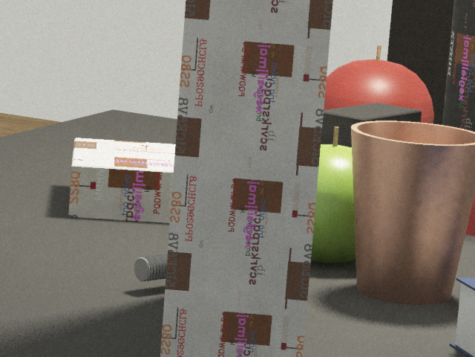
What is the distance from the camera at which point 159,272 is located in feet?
3.094

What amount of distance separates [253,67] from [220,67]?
12 mm

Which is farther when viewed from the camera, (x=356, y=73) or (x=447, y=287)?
(x=356, y=73)

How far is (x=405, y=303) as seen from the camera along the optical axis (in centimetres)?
96.2

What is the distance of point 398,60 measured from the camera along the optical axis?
3.230 m

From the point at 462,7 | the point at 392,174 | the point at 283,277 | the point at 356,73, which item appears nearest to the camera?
the point at 283,277

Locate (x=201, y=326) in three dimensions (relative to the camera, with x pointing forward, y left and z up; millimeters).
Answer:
(747, 14, -56)

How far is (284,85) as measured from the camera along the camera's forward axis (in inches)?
28.68

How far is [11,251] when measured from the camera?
100.9cm

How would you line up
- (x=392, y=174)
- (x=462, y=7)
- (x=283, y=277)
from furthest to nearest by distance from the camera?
(x=462, y=7) → (x=392, y=174) → (x=283, y=277)

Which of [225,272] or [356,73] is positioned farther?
[356,73]

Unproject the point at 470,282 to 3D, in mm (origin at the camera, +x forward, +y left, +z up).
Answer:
(882, -104, -46)

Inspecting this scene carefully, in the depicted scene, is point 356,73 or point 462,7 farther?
point 356,73

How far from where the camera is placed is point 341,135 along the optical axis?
1.156 m

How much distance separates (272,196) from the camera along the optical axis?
736mm

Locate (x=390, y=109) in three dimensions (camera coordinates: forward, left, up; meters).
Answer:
(1.190, -0.092, 0.041)

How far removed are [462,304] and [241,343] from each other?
0.171 meters

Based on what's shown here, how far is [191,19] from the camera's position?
0.725 metres

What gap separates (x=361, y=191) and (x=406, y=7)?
89.69 inches

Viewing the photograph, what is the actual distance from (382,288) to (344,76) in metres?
0.336

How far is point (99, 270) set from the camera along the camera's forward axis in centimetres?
98.2

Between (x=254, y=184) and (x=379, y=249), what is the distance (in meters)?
0.234
